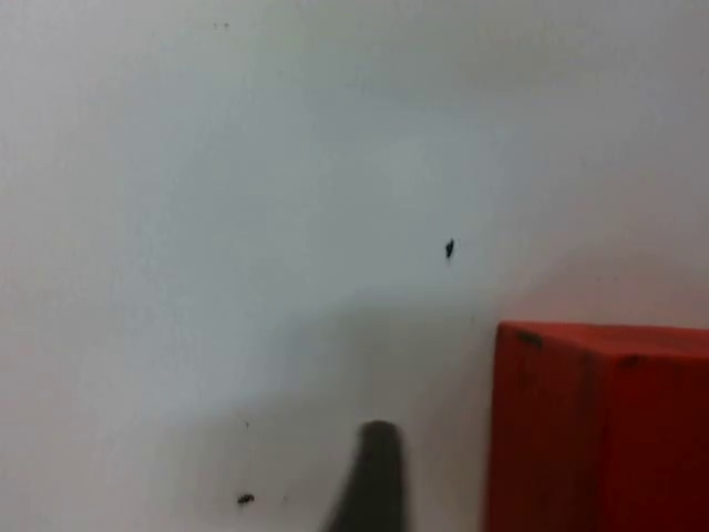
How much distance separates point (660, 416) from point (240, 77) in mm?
92

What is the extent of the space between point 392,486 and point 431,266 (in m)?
0.053

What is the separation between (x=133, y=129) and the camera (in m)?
0.126

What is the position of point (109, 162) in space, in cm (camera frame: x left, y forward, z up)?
(4.5, 12.5, 2.3)

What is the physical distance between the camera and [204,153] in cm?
12.7

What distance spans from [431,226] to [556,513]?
0.057m

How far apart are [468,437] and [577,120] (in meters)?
0.067

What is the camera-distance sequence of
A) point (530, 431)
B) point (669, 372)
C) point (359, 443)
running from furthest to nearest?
point (359, 443) > point (530, 431) > point (669, 372)

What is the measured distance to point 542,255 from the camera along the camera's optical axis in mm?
136

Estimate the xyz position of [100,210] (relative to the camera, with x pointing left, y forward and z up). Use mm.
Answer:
(47, 125, 14)

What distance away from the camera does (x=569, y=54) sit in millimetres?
135

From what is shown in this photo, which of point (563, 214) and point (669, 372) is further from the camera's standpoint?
point (563, 214)

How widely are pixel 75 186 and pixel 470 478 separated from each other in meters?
0.094

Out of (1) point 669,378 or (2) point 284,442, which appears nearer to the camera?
(1) point 669,378

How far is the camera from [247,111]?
5.04 inches

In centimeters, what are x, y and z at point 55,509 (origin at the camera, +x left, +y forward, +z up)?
(5.5, 12.7, -4.2)

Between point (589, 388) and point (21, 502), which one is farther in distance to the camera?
point (21, 502)

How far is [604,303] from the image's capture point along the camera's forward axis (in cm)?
13.8

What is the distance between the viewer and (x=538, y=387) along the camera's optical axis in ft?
0.358

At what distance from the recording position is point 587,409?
92mm

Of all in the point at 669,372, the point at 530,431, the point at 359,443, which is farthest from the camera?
the point at 359,443

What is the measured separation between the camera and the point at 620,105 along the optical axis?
0.447 feet

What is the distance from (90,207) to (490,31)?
0.273ft
